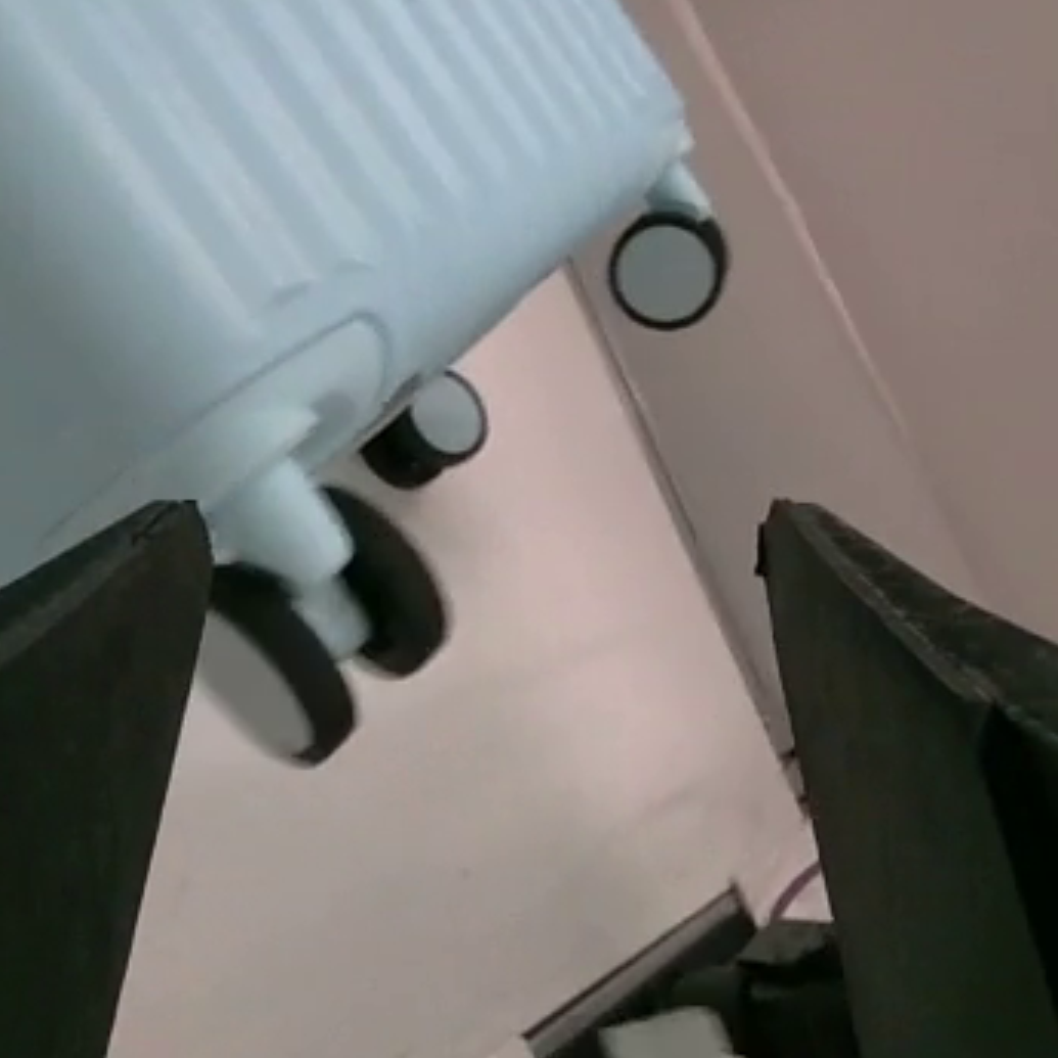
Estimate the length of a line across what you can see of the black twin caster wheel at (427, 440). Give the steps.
True size ~ 7.1 cm
Edge pixels: (385, 483), (476, 392)
Size in pixels = sqrt((476 - 385)**2 + (483 - 392)**2) = 129 px
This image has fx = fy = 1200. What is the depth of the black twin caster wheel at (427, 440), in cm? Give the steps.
Distance = focal length * true size / size in pixels = 1200 * 7.1 / 129 = 66.0 cm
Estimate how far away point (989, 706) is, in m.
0.083
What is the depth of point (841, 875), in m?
0.118
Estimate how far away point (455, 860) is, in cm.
55.7
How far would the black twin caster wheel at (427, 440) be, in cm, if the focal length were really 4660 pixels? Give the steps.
Distance = focal length * true size / size in pixels = 4660 * 7.1 / 129 = 256.5 cm
